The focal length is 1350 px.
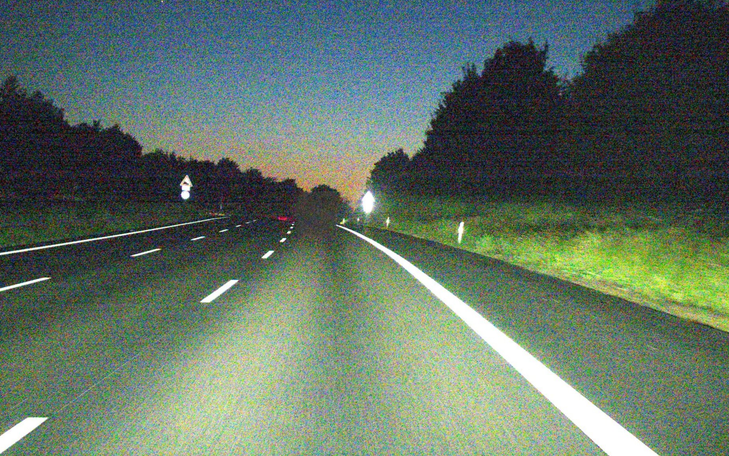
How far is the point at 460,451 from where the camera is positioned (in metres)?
8.58

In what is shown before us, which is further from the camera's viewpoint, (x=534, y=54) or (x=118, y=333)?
(x=534, y=54)

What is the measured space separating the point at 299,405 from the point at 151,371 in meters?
2.39

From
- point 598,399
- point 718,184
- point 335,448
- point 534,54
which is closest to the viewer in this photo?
point 335,448

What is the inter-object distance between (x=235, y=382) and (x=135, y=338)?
408 cm

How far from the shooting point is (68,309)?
19.1 metres

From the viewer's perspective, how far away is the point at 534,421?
9.71m

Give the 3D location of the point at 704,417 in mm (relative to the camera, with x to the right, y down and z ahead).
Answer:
(2471, 1368, 9853)

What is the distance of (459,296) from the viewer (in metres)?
22.8

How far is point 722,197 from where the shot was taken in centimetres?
2966

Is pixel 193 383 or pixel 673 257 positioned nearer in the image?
pixel 193 383

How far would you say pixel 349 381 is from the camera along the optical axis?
39.0ft

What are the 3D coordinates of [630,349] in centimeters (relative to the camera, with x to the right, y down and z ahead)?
(286, 130, 1460)

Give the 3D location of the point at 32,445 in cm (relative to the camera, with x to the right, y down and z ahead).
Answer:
(-211, 137, 861)

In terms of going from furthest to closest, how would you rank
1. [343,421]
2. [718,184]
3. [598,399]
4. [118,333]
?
[718,184]
[118,333]
[598,399]
[343,421]

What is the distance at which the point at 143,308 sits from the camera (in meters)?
19.6

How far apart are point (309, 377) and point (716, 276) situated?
12035 mm

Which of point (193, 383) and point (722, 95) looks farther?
point (722, 95)

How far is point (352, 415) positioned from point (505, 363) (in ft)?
12.2

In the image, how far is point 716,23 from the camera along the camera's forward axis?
46025mm

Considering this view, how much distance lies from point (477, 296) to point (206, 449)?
14685 mm

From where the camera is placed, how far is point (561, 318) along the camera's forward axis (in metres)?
18.6

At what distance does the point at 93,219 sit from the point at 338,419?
56279 mm
